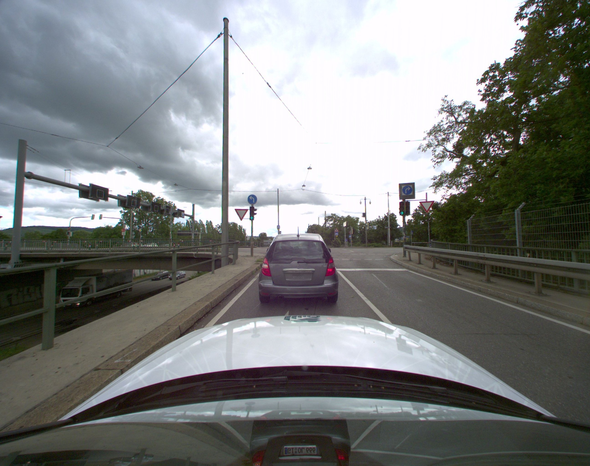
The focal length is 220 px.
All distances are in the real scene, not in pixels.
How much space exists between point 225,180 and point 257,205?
3835 mm

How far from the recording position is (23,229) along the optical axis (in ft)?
49.9

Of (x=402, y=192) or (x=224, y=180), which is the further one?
(x=402, y=192)

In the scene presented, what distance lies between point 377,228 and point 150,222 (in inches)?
2808

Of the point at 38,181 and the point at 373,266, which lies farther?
the point at 38,181

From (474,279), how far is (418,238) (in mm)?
41824

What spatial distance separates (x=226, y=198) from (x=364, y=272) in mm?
6900

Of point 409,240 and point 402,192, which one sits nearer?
point 402,192

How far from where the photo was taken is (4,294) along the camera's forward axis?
25.2 m

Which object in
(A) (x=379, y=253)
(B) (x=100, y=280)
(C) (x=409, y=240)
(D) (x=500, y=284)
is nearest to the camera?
(D) (x=500, y=284)

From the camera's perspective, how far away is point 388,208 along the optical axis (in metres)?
45.9

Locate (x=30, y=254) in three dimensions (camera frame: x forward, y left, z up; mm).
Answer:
(15383, 18731, -1533)

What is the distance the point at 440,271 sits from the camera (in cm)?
821

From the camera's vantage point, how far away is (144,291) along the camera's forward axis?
3373 cm

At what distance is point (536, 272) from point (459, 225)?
24.1ft

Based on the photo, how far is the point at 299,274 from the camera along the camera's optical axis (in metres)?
4.47

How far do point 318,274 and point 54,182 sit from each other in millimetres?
23715

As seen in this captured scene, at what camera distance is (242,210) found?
1372 cm

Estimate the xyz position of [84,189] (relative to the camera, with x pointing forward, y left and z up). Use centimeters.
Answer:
(1961, 1908, 372)

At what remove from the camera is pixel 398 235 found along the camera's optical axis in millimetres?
50245

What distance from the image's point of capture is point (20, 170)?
15187mm

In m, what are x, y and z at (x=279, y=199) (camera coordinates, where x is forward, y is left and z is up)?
(45.48, 4.13, 6.52)

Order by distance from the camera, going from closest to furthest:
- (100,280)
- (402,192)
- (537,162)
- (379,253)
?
1. (537,162)
2. (402,192)
3. (379,253)
4. (100,280)
